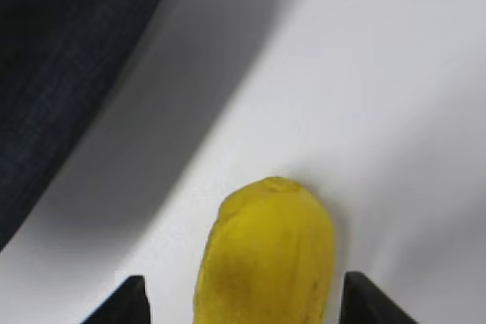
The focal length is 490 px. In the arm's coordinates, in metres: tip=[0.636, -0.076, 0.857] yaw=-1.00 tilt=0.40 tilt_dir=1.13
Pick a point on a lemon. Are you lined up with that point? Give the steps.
Lemon: at (264, 277)
Where the gripper would land: (261, 277)
Offset right in the picture ≈ 0.001 m
Offset up in the picture ≈ -0.001 m
Picture right, in the arm's axes = (cos(yaw), sin(yaw)) = (cos(-1.00), sin(-1.00)) = (0.540, -0.841)
Picture up, in the arm's axes = (-sin(yaw), cos(yaw)) = (0.841, 0.540)
Move = offset right × picture right + offset up × picture up = 0.001 × (0.540, -0.841) + (-0.001) × (0.841, 0.540) = (0.000, -0.001) m
Goal = tip + move = (0.636, -0.076) + (0.000, -0.001) = (0.636, -0.077) m
Length of the move = √(0.000² + (-0.001)²) = 0.001 m
Lined up (within 0.02 m)? 0.001 < 0.02, so yes
